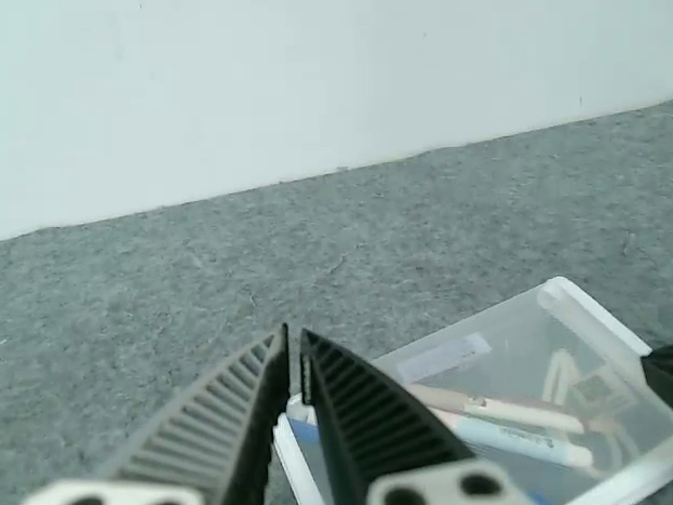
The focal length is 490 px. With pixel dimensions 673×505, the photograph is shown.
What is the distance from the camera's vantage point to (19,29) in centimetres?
39.2

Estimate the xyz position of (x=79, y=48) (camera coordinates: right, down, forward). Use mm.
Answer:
(-216, -172, 413)

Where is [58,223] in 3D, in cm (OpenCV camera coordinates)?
(-27.6, -2.9, 48.7)

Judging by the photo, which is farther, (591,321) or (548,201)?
(548,201)

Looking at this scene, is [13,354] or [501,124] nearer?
[13,354]

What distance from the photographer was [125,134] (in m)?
0.47

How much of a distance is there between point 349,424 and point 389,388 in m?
0.01

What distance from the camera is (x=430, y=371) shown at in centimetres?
33.1

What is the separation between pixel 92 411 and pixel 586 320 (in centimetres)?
34.2

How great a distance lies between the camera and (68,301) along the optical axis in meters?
0.40

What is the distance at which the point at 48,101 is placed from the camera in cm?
43.0

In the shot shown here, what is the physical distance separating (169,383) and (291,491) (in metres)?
0.12

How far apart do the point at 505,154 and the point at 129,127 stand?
1.257 feet

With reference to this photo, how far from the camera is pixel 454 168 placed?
0.51m

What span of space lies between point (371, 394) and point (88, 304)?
14.20 inches

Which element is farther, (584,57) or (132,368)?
(584,57)

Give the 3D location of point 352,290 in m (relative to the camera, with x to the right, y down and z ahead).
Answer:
(0.013, 0.031, 0.391)

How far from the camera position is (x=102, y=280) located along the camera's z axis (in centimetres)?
41.5

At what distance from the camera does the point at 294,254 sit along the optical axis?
42.5cm

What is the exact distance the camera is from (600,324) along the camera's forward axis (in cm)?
33.5

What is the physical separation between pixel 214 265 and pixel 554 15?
44.0cm
